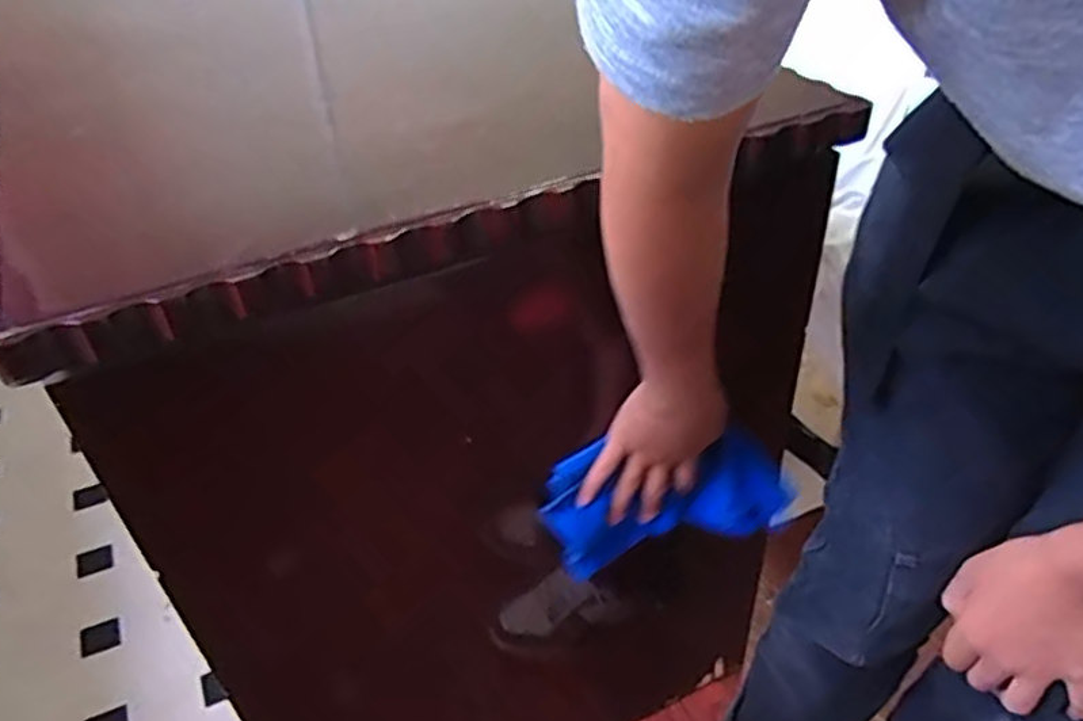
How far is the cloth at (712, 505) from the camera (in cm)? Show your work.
Endpoints: (542, 525), (775, 459)
Real size ≈ 21.9 cm
Size in pixels = √((775 - 542)² + (525 - 459)²) = 242 px
Focal length ≈ 810 px
Depth = focal length · real size / size in pixels = 810 · 21.9 / 242 = 73.3 cm
